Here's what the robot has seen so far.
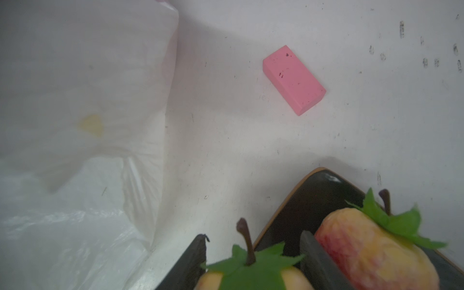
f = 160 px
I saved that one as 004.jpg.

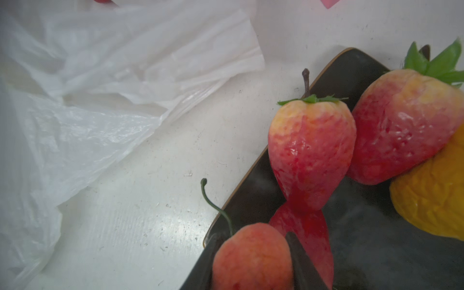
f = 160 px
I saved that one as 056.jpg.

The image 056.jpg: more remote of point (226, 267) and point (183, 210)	point (183, 210)
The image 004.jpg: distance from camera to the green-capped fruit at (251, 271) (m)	0.071
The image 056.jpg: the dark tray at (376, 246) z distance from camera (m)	0.135
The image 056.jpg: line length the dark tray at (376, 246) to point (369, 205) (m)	0.031
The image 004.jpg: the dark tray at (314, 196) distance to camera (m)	0.127
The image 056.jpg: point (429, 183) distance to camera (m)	0.099
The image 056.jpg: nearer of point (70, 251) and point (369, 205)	point (369, 205)
